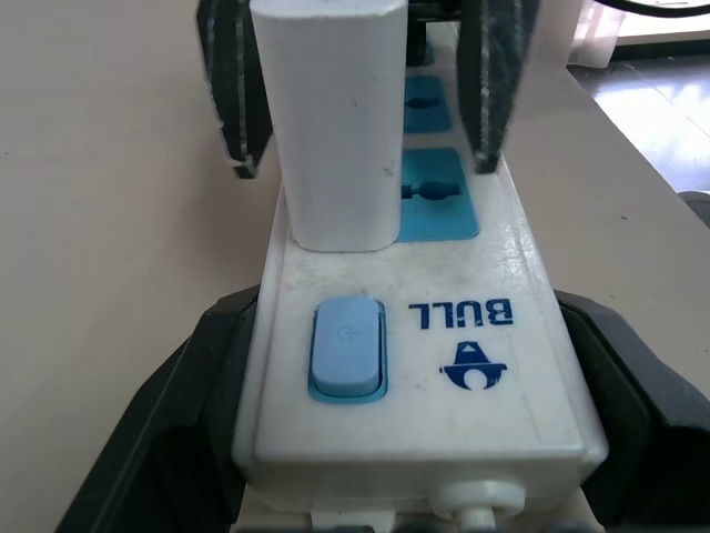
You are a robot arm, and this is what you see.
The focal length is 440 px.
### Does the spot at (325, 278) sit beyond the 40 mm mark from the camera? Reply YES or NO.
YES.

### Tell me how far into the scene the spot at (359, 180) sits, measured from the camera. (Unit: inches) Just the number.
3.2

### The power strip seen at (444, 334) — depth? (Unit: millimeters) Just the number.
77

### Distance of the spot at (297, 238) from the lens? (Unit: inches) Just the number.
3.6

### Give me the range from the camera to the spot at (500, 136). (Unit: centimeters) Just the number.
8.0

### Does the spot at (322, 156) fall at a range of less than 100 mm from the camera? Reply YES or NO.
YES.

